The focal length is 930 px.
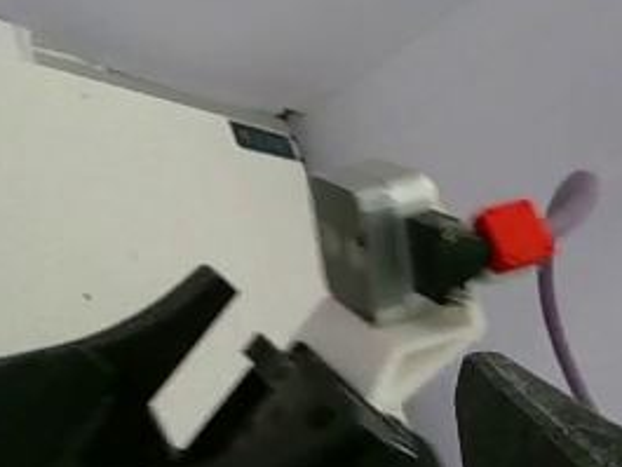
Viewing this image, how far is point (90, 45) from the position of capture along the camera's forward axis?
854 mm

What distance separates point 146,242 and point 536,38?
1.551 ft

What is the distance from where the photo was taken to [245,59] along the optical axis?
0.976 m

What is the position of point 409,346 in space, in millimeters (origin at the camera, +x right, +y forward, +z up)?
(27, 257, -31)

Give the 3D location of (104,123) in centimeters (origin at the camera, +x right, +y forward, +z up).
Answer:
(-18.2, 80.1, 9.7)

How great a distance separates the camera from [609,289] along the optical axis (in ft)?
3.000

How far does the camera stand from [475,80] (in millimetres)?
1010

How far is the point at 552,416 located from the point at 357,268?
14.7cm

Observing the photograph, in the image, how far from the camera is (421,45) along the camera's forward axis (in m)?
1.052

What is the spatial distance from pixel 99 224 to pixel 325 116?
1.482 ft

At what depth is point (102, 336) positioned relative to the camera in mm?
297

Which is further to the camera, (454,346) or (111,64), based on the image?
(111,64)

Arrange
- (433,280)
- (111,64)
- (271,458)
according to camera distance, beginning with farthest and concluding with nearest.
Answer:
(111,64), (433,280), (271,458)

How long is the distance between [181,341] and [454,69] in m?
0.781

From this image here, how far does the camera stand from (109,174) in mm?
771

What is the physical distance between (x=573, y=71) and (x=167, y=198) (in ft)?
1.415

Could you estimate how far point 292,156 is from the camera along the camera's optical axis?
3.486 ft

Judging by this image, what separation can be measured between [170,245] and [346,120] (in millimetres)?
376

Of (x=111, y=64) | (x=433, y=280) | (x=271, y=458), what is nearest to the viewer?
(x=271, y=458)

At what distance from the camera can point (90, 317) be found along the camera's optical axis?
2.198ft

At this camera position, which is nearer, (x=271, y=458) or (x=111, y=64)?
(x=271, y=458)

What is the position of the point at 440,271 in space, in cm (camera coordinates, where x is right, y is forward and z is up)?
(3.5, 25.6, -1.0)
